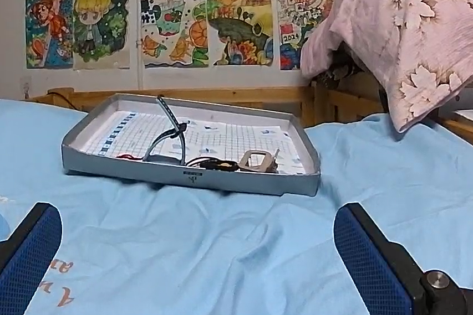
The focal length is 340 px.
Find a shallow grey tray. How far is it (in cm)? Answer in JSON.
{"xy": [103, 167], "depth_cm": 43.2}
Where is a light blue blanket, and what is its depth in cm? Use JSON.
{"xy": [220, 292], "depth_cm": 22.2}
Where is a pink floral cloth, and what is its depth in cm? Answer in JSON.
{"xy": [431, 31], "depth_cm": 49.4}
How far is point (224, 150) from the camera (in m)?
0.53
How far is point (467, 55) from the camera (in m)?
0.48
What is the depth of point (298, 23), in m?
1.28
